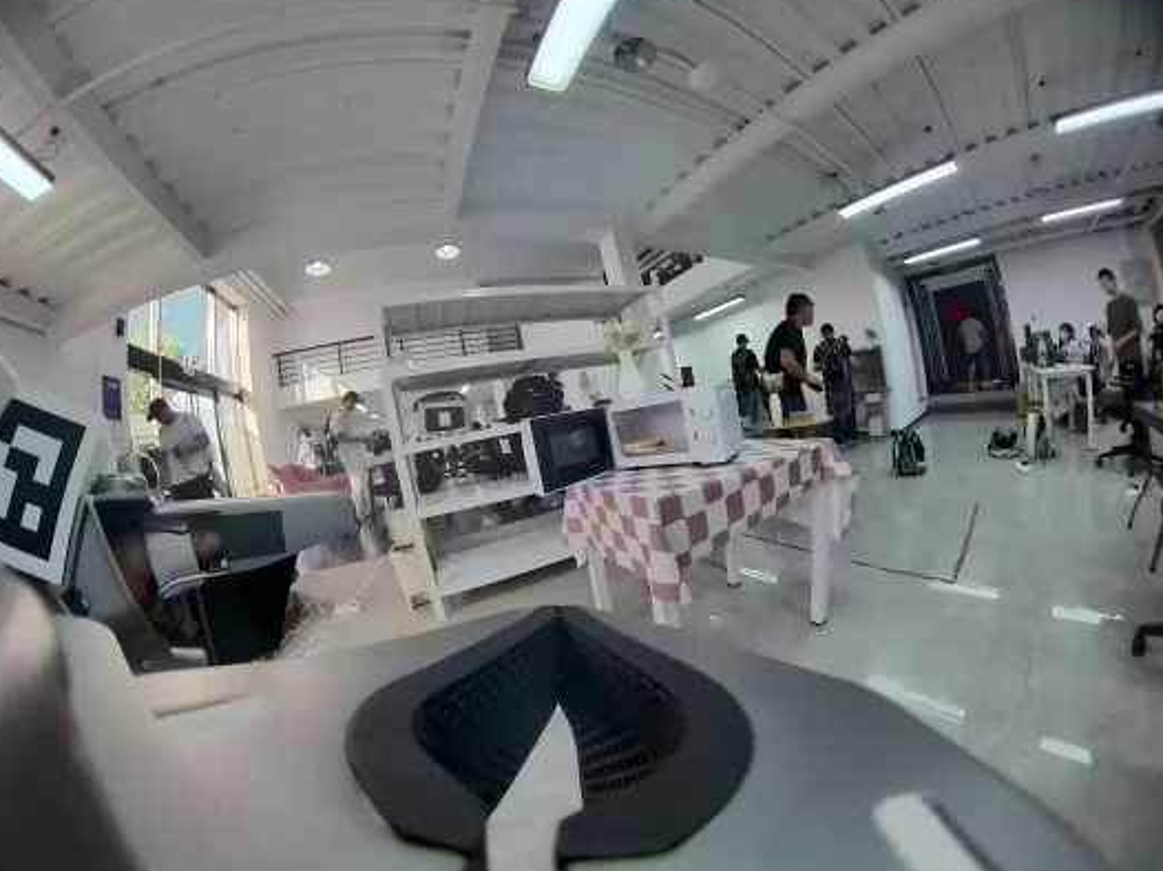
Verify: width of the microwave at (571,445) > 16 cm? (yes/no)

Yes

Estimate the camera's range to the microwave at (571,445). Roughly is fine.

111 cm

